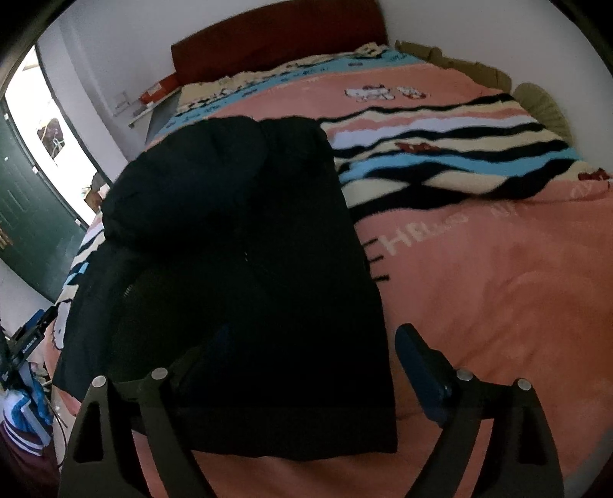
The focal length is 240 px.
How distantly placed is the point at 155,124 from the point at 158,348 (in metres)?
1.708

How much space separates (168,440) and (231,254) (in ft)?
0.571

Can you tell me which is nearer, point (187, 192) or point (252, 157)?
point (187, 192)

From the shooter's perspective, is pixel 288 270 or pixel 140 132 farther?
pixel 140 132

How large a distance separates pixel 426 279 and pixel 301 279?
0.097m

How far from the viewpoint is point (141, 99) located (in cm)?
105.3

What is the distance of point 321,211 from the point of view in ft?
0.742

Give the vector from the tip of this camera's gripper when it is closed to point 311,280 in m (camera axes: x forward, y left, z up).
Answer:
(0.040, 0.001, 0.023)

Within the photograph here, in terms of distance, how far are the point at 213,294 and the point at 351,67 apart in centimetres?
123.2

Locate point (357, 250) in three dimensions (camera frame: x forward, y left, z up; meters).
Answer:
(0.184, -0.036, 0.009)

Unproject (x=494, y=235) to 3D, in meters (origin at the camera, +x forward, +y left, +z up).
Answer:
(0.182, -0.180, 0.025)

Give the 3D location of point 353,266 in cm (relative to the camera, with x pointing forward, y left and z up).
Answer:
(17.4, -3.1, -0.4)

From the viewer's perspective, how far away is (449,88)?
1.665 feet

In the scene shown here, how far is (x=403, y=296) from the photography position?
0.167 m

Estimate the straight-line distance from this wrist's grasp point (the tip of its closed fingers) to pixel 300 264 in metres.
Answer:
0.061

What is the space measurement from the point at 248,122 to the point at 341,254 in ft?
0.835

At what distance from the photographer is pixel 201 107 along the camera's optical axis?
1024mm

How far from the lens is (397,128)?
400 millimetres

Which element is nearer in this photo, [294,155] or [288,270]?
[288,270]

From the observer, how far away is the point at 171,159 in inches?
9.53

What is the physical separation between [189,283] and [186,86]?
5.833ft

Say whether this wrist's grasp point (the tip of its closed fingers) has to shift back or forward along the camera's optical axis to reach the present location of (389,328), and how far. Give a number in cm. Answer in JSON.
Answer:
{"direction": "forward", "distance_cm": 2.9}

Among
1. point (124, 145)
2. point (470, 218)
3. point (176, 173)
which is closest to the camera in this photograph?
point (470, 218)

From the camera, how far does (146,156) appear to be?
0.245m

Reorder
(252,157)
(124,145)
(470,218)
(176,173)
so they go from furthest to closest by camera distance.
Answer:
(124,145) → (252,157) → (176,173) → (470,218)

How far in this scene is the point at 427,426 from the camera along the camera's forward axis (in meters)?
0.115

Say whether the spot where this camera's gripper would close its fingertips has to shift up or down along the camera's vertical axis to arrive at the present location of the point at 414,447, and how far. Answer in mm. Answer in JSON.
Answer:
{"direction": "down", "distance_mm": 90}
